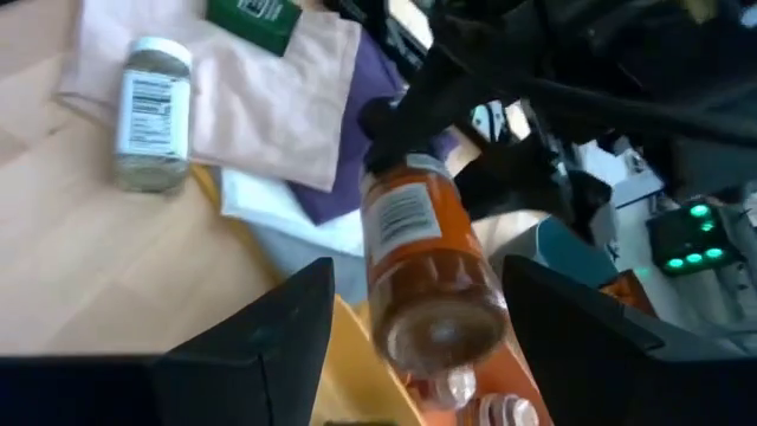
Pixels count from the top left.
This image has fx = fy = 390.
Advance the TCP 9 cm along its approach direction: would it remain short of the lid at x=148, y=43?
Yes
I need to point straight at the lid at x=148, y=43. How much left/right, how much up/down? Report lengths in centimetres. A rough figure will do.
left 18, then up 7
I want to know the distance between the gripper fingertips and the orange spice jar at x=434, y=294. Report lengths in centimetres. A rough figure will do. Digits only.
1
